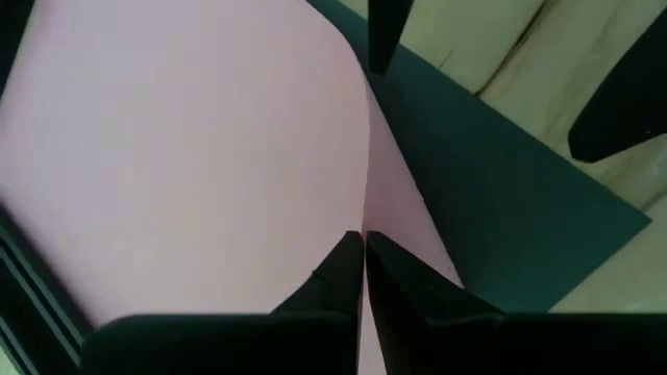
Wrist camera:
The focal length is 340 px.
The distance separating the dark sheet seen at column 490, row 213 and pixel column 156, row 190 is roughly 0.17 meters.
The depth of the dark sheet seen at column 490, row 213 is 0.13 meters.
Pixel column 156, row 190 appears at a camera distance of 0.19 meters.
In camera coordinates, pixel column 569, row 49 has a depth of 0.11 meters.
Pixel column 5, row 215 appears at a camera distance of 0.25 meters.
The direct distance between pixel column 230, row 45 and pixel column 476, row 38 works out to 0.11 meters.
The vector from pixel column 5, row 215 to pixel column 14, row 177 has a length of 0.03 meters.
